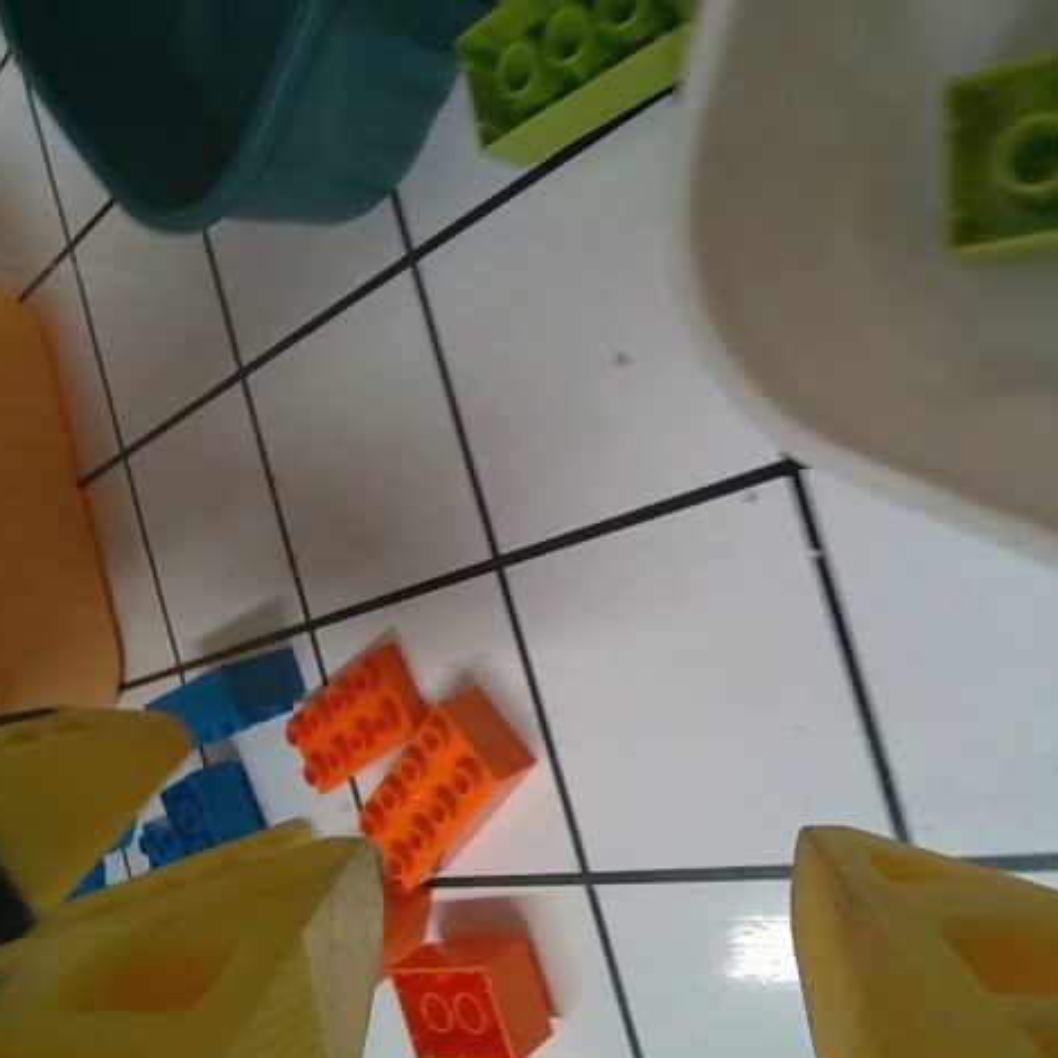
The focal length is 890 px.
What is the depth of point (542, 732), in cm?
27.4
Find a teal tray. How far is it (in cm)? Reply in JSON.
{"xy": [210, 111], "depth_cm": 31.1}
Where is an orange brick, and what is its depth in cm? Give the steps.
Location: (366, 711)
Opposite edges: (330, 681), (379, 754)
Span in the image = sqrt((379 - 330)**2 + (754 - 681)**2) = 88 px
Real span ~ 3.1 cm
Distance from the camera = focal length * real span / span in the image = 890 * 3.1 / 88 = 31.4 cm
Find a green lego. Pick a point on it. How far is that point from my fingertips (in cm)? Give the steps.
Where the fingertips would meet: pixel (582, 879), depth ~ 9.3 cm
Green lego: pixel (1047, 134), depth ~ 15.8 cm
Forward = object depth - fingertip depth = 15.8 - 9.3 = 6.5 cm
Right of the fingertips ~ 8.5 cm
Down from the fingertips ~ -10.9 cm
Distance = sqrt(forward**2 + right**2 + down**2) = sqrt(6.5**2 + 8.5**2 + (-10.9)**2) = 15.3 cm
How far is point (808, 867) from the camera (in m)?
0.086
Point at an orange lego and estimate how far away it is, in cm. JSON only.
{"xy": [470, 993], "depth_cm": 27.7}
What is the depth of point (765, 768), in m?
0.230
